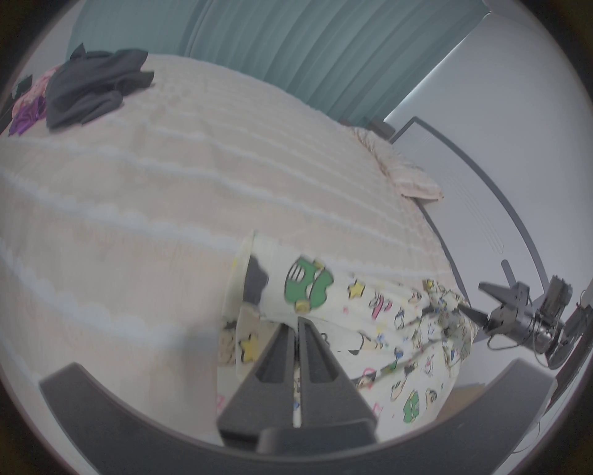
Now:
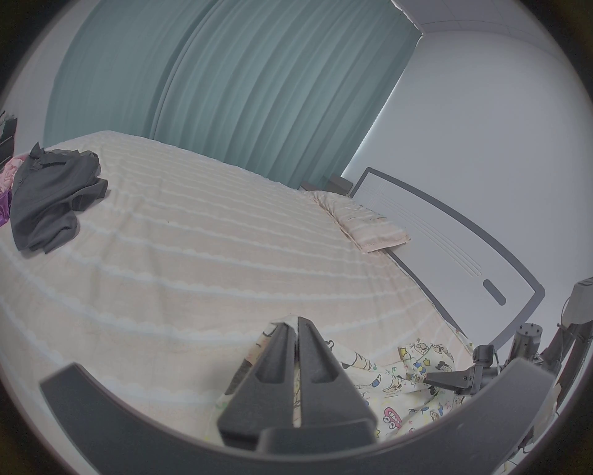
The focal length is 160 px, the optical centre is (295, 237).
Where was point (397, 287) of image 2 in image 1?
[423, 233]
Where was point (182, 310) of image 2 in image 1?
[235, 166]
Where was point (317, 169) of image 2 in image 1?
[359, 108]
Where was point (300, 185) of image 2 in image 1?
[340, 120]
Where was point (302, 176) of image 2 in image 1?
[343, 111]
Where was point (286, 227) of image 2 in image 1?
[329, 143]
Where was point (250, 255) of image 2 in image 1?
[299, 149]
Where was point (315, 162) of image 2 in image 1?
[358, 100]
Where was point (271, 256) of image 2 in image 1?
[318, 157]
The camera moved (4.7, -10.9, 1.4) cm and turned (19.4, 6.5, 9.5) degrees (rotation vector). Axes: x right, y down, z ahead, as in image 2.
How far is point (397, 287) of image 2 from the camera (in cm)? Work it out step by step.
Same point in image 1: (423, 233)
Lens distortion: too large to triangulate
Depth by eye ~ 57.9 cm
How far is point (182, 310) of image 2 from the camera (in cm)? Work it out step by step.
Same point in image 1: (235, 166)
Lens distortion: too large to triangulate
Depth by eye ~ 18.0 cm
